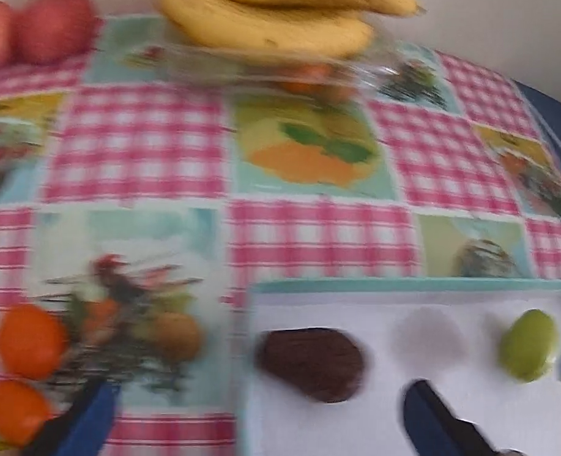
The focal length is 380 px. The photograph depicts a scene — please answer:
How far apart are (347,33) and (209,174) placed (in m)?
0.154

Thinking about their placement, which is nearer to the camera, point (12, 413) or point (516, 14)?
point (12, 413)

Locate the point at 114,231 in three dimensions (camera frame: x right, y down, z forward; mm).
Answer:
(-99, 0, 209)

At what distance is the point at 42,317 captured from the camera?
0.508 ft

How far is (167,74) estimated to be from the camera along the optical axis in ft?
0.963

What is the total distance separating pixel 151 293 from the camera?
198 mm

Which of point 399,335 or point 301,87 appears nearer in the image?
point 399,335

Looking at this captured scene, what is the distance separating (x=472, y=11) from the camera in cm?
36.2

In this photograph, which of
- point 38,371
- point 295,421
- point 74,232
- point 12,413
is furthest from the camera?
point 74,232

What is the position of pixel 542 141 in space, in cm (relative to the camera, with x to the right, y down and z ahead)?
(32.2, -11.7, 37.4)

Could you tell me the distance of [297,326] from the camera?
20.0 cm

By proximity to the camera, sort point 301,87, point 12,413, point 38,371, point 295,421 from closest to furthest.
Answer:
point 12,413 < point 38,371 < point 295,421 < point 301,87

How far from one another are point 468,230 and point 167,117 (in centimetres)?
23.8

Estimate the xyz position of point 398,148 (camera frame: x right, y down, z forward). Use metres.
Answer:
(0.094, -0.065, 0.287)

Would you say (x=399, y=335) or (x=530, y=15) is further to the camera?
(x=530, y=15)

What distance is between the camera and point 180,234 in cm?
21.6

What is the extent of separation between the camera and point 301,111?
0.289 meters

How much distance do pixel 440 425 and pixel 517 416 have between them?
0.612 feet

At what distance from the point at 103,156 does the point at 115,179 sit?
2.4 cm

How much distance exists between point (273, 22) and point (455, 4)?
27.1 centimetres

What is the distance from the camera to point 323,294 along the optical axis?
198 millimetres

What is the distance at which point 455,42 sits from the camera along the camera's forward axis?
0.401 m

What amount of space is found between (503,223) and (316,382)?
0.211 metres
